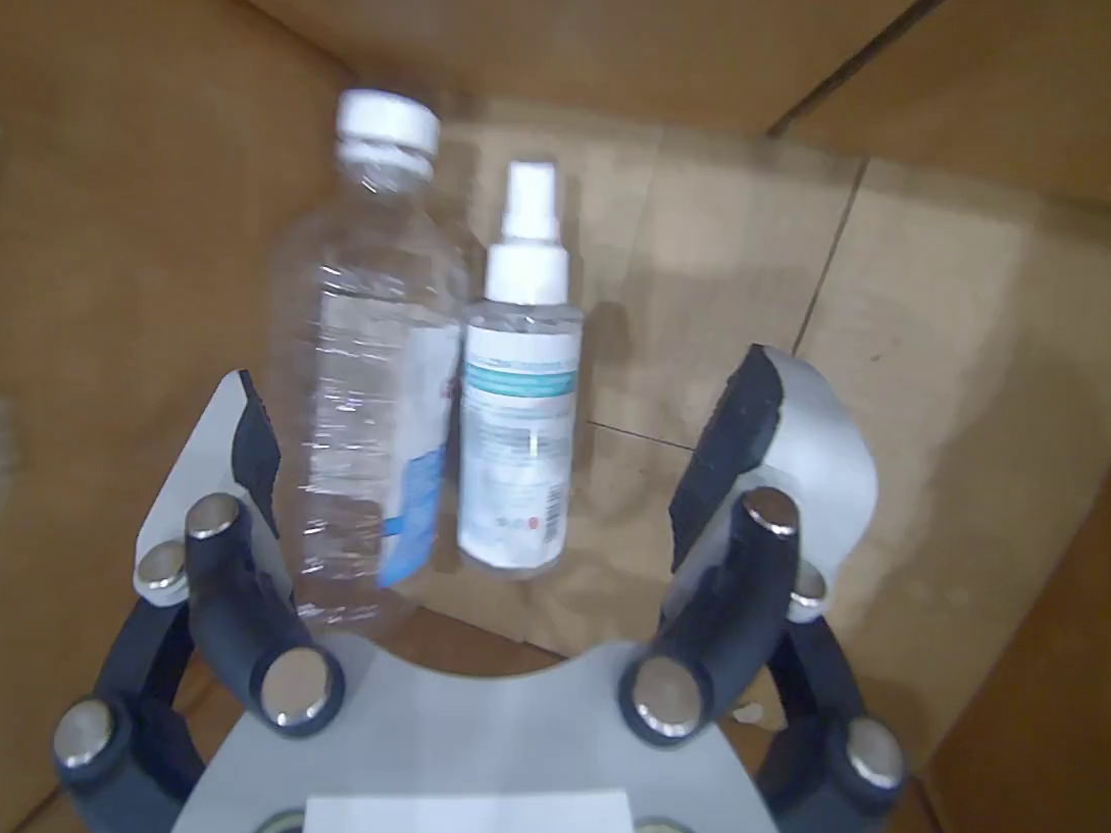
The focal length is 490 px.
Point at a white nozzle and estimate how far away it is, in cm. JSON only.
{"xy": [531, 258], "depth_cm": 14.6}
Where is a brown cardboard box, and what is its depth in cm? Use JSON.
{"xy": [928, 325], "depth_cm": 14.9}
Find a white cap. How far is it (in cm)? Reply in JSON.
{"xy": [389, 123], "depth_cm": 14.5}
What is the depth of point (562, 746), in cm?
5.2
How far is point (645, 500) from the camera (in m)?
0.189
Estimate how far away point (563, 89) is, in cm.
14.7
